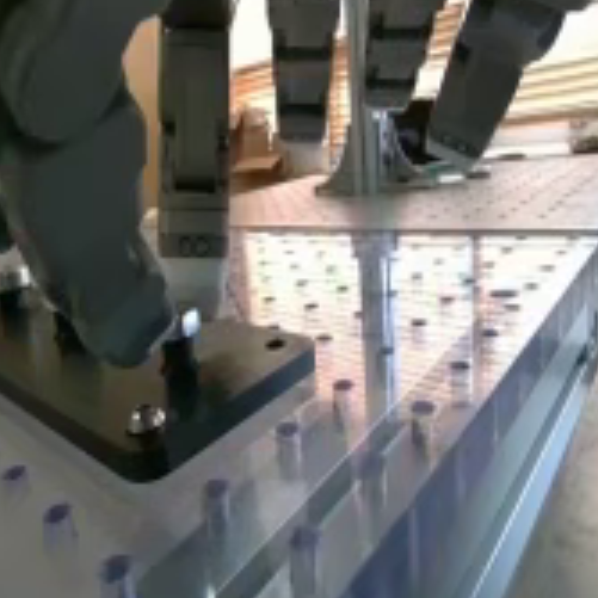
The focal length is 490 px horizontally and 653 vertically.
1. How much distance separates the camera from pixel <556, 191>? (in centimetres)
It's 39.2 centimetres away.
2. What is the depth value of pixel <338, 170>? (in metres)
That's 0.574 metres.
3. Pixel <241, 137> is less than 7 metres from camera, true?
Yes
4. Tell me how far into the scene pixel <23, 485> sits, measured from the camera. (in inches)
Pixel <23, 485> sits about 4.5 inches away.
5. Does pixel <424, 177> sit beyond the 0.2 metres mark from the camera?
Yes
